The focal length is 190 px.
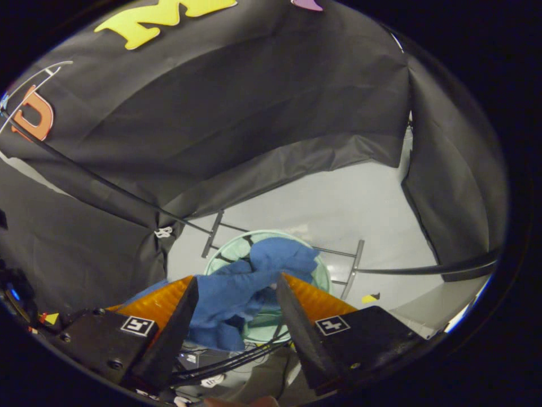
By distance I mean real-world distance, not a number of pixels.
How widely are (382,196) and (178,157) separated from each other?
100.2cm

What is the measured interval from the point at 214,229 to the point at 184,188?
1.151 feet

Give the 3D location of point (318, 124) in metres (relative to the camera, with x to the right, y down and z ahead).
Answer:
(0.252, -0.441, 0.809)

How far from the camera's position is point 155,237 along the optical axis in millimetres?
878

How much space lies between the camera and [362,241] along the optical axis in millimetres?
792

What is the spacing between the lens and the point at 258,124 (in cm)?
69.0

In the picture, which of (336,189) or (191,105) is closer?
(191,105)

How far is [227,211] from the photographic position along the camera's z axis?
1083 mm

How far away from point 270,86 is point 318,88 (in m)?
0.22

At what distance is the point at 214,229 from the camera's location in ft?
3.37

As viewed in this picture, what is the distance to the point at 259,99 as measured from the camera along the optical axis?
1.880 feet

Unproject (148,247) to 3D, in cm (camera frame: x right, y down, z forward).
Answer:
(-73.5, 31.2, 88.9)

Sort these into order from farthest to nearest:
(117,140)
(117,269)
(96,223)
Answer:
1. (117,269)
2. (96,223)
3. (117,140)

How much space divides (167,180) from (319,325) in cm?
83.9

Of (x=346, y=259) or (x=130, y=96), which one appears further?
(x=346, y=259)

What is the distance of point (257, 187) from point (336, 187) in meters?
0.44

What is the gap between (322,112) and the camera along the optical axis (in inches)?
28.74

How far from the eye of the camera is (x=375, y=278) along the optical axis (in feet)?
2.31

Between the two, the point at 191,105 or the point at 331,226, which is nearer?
the point at 191,105

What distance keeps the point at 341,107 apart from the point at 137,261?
1.51 meters

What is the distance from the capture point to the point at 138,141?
48.8cm

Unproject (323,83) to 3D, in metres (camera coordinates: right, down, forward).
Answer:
(0.242, -0.545, 0.559)

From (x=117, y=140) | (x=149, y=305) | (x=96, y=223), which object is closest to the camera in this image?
(x=149, y=305)
